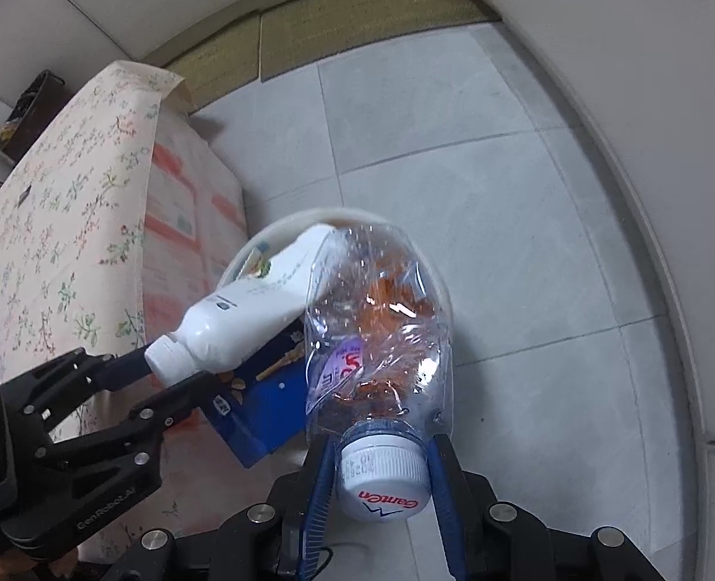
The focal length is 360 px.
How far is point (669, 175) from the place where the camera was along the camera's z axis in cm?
22.0

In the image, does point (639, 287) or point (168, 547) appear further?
point (639, 287)

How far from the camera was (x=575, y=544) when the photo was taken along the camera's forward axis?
0.177 ft

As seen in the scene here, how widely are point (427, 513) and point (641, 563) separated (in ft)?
1.161

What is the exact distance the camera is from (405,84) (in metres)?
0.520

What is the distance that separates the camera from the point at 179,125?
1.205 ft

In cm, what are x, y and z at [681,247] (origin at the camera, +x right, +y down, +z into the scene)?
(28.6, -5.5, 22.9)

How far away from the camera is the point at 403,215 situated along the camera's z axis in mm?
449

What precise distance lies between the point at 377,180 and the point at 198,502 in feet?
1.382

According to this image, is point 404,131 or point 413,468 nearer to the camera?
point 413,468

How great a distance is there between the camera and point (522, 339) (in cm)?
36.7

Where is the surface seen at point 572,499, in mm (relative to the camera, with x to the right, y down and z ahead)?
(235, 219, 296)

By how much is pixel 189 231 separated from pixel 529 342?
1.241 feet

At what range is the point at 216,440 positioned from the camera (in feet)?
0.798

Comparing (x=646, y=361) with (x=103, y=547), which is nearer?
(x=103, y=547)

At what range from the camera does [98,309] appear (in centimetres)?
20.9

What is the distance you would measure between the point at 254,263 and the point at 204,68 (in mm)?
770
